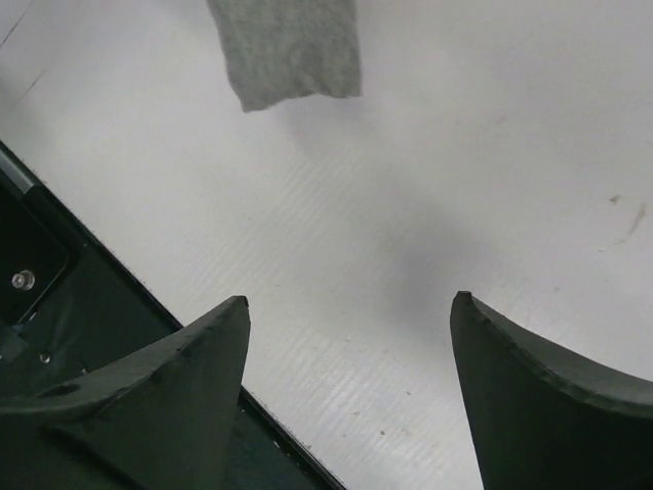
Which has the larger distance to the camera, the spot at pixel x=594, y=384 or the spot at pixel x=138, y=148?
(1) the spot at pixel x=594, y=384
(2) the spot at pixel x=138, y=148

(2) the spot at pixel x=138, y=148

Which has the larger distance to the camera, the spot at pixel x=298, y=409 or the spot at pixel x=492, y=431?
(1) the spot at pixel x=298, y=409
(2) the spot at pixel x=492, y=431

(1) the spot at pixel x=298, y=409

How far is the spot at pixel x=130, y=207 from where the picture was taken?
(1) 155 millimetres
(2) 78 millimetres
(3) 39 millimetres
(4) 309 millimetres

(4) 309 millimetres

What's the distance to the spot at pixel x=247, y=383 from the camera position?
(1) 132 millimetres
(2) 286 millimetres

(2) 286 millimetres

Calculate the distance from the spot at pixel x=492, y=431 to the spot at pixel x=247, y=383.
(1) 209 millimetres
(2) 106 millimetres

(1) 209 millimetres

